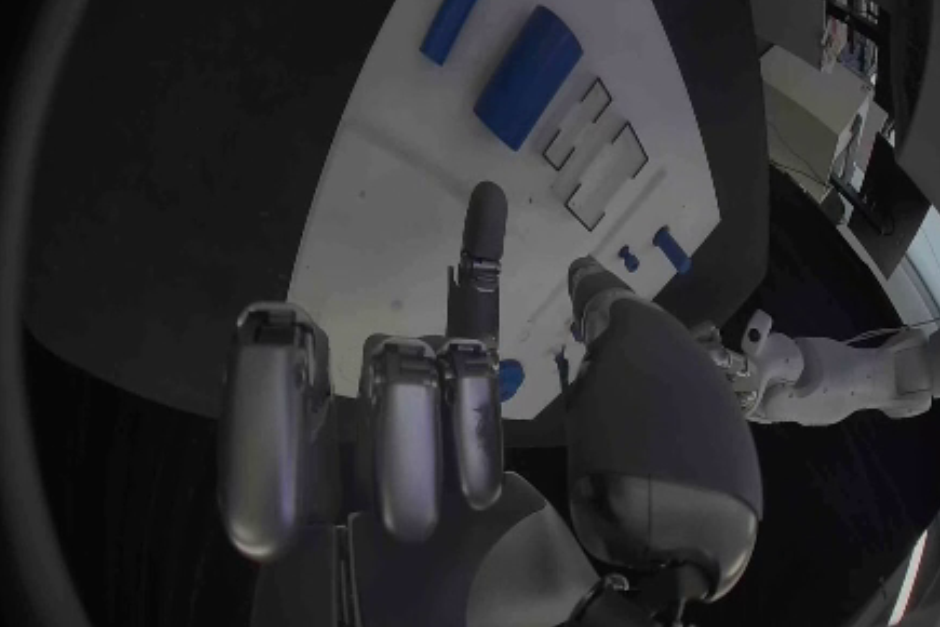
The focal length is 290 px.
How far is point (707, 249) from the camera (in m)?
0.349
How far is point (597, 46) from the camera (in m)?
0.153
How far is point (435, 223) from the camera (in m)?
0.184
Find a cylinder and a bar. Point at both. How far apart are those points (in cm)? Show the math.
Cylinder: at (530, 72), depth ~ 12.9 cm
Bar: at (459, 1), depth ~ 10.8 cm
Gap across the image ~ 4.0 cm
Depth gap = 12.9 - 10.8 = 2.1 cm
Distance = sqrt(gap across the image**2 + depth gap**2) = sqrt(4.0**2 + 2.1**2) = 4.5 cm
